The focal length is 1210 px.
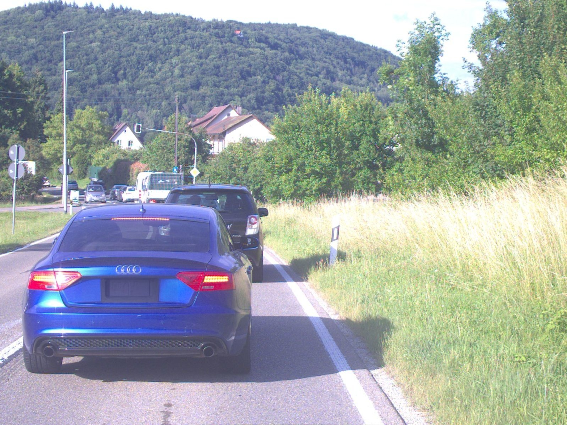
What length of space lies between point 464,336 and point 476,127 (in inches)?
728

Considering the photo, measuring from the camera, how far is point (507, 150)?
26.8m

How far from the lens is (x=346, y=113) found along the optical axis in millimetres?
63428

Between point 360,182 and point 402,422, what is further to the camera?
point 360,182

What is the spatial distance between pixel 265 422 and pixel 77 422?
124cm

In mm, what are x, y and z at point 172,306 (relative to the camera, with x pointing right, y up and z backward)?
(-814, -687, -8921)

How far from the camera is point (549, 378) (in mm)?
9007

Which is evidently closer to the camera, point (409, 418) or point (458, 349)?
point (409, 418)

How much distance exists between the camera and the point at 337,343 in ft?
39.7

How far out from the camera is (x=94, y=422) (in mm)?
7962

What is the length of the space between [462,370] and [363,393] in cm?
93

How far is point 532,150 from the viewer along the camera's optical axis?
2771 cm

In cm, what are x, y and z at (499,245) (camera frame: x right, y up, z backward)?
(282, -42, -1587)

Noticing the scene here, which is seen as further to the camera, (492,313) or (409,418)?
(492,313)

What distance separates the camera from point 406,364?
10.4 metres

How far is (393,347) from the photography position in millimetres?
11246

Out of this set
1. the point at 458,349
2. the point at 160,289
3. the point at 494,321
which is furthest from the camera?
the point at 494,321

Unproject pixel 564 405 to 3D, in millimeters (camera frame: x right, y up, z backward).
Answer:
(1723, -1176, -7466)

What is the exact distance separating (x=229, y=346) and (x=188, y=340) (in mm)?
317

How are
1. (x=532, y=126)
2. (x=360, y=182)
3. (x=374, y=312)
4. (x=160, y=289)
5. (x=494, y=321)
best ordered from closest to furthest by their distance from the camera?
1. (x=160, y=289)
2. (x=494, y=321)
3. (x=374, y=312)
4. (x=532, y=126)
5. (x=360, y=182)

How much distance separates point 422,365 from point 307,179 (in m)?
52.1

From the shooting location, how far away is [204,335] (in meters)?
8.87

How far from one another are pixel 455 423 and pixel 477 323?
415cm
